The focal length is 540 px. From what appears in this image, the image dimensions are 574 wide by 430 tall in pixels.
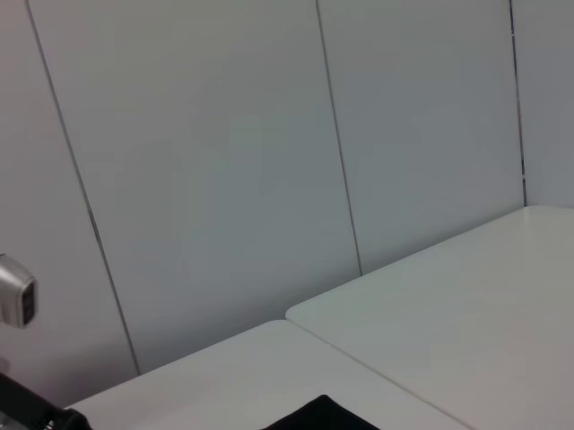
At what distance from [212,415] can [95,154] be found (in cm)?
35.7

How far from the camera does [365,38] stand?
0.825m

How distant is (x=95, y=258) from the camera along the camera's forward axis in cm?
73.2

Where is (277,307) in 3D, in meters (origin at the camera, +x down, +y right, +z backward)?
(0.145, -0.024, -0.864)

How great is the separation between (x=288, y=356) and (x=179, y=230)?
235mm

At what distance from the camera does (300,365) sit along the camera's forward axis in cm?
66.1

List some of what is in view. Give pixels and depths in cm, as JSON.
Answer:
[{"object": "pale panelled wall", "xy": [224, 161], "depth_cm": 77.6}]

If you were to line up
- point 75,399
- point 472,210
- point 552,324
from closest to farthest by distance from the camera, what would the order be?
point 552,324
point 75,399
point 472,210

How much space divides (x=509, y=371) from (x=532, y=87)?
56.8cm

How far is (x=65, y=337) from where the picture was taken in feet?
2.423

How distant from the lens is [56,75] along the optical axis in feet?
2.188

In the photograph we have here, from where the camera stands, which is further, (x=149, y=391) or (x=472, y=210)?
(x=472, y=210)

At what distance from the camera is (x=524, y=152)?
100.2 cm

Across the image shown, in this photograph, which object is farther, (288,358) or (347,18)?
(347,18)

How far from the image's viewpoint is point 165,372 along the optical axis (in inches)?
28.00

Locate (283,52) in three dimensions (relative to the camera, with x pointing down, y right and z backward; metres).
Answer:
(-0.235, -0.012, -0.778)

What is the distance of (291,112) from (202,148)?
0.470ft

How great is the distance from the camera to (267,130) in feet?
2.600
